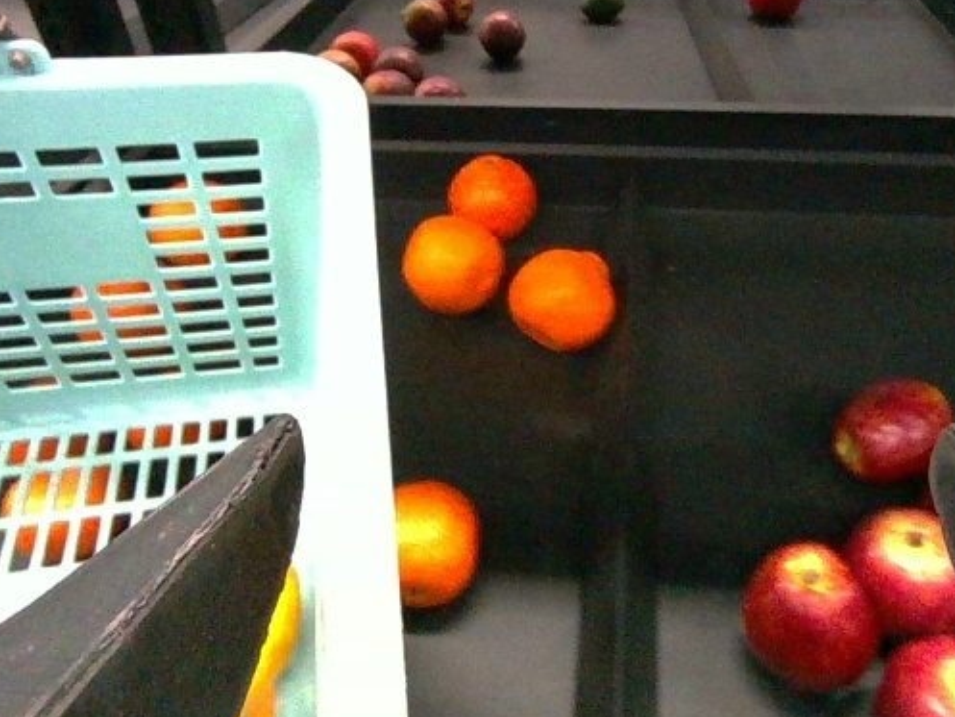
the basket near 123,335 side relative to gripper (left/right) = Left
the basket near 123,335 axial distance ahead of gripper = 9.0 inches
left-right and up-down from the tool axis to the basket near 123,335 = Left: 8.6 inches, down: 5.5 inches
